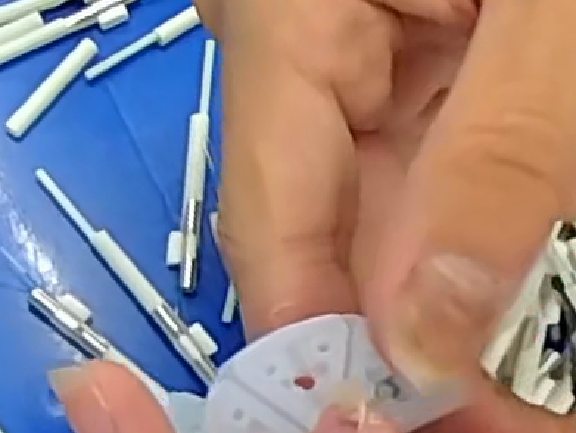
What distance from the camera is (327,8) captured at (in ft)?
0.492

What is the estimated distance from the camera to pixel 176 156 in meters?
0.272

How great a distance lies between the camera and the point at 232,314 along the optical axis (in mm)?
259

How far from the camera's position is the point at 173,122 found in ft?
0.898

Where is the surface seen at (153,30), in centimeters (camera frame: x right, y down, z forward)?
(-3.7, -5.2, 28.1)

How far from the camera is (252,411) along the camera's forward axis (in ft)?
0.472

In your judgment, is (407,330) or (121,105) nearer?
(407,330)

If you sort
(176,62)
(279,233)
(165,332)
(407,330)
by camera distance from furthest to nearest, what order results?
(176,62)
(165,332)
(279,233)
(407,330)

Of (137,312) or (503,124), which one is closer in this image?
(503,124)

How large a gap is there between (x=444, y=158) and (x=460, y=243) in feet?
0.037

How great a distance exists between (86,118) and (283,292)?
13.2 centimetres

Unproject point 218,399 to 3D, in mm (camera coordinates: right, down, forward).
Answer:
(-10, 26, 145)

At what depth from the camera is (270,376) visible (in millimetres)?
146

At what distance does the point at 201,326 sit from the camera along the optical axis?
25.1 cm

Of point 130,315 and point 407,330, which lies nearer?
point 407,330

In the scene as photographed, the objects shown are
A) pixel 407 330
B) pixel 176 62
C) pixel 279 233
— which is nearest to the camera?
pixel 407 330

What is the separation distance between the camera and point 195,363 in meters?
0.247

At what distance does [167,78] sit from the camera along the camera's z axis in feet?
0.908

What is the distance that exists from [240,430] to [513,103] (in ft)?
0.189

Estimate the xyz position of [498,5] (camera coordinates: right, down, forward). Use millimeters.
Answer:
(29, -29, 143)

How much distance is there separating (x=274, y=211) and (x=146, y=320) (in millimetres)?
104

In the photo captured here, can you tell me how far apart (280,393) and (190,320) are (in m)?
0.114
